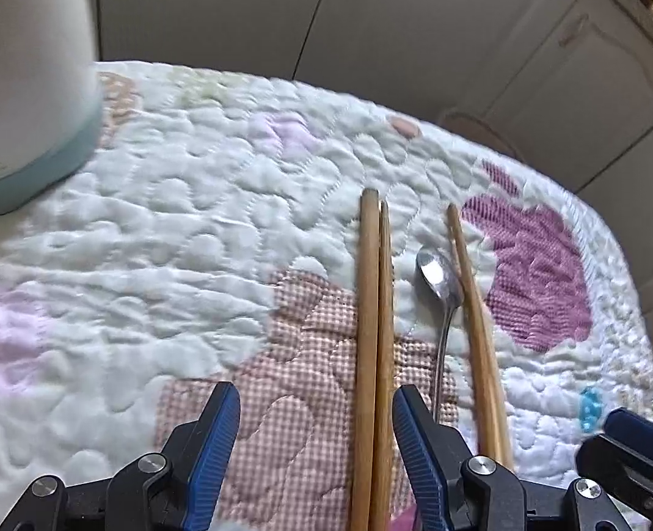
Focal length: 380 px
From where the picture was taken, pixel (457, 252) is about 208 mm away.
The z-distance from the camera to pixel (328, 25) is 655 mm.
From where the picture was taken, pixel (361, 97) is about 824 mm away.
